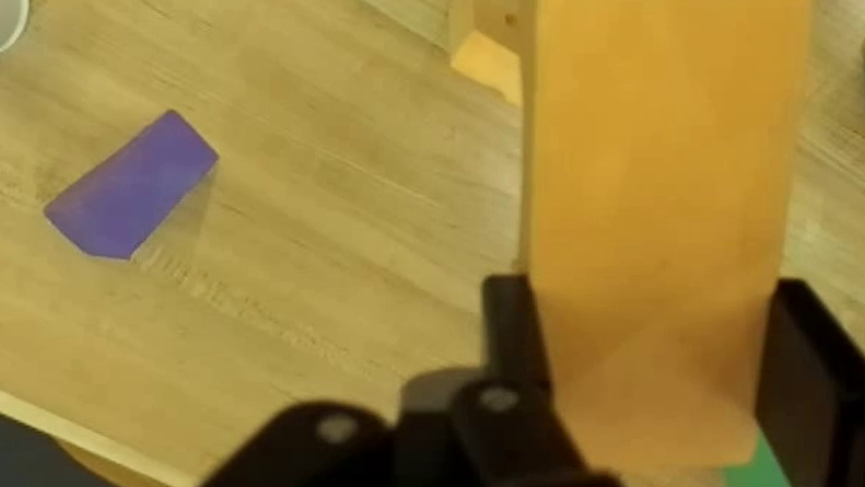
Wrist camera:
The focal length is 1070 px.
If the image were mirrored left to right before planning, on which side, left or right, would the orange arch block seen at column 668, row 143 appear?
left

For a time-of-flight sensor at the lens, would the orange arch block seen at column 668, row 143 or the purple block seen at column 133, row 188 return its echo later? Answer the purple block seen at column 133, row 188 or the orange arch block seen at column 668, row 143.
the purple block

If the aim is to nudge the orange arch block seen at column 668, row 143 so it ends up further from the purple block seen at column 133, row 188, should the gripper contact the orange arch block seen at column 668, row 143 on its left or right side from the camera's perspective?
left

